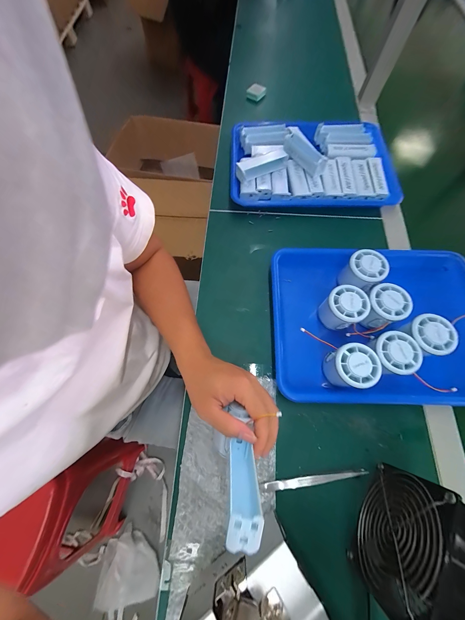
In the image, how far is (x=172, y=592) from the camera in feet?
0.86

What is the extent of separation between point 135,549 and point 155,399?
0.75m

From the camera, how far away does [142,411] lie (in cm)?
47.5

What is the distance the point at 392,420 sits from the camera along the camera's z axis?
32.8 cm

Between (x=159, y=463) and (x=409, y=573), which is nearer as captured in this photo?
(x=409, y=573)

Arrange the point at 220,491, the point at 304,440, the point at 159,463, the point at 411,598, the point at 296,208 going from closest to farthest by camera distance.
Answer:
the point at 411,598 < the point at 220,491 < the point at 304,440 < the point at 296,208 < the point at 159,463

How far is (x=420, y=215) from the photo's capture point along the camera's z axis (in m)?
0.82

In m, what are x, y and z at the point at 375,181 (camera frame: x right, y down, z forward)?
(0.295, -0.265, 0.477)

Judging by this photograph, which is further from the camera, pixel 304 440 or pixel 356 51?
pixel 356 51

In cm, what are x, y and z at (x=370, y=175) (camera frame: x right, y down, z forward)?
(29.0, -28.2, 48.6)

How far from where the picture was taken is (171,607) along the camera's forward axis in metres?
0.26

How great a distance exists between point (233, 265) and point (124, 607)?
3.895 feet

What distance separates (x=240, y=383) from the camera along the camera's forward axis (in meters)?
0.27

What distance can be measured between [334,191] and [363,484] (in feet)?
1.62

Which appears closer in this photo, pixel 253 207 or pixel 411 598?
pixel 411 598

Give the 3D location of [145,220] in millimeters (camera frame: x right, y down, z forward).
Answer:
(-122, -125, 323)

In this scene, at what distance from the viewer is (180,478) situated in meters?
0.30

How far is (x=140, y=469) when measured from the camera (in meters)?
0.89

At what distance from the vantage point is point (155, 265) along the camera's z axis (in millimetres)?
366

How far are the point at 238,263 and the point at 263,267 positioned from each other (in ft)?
0.17

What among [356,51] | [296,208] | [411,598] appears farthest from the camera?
[356,51]

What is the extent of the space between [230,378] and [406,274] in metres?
0.38

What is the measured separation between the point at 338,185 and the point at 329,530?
571 millimetres
